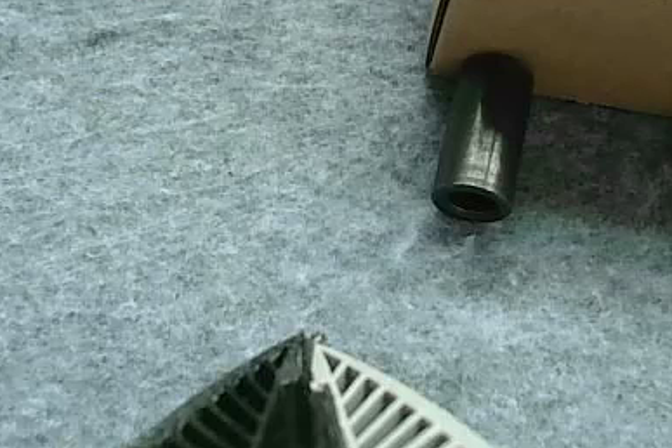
[INFO] the loose sleeve @ x=481, y=139 aperture needed: 1.7 centimeters
[INFO] the loose sleeve @ x=481, y=139 depth (from camera): 16.9 centimeters
[INFO] the loose sleeve @ x=481, y=139 length estimate: 3.9 centimeters
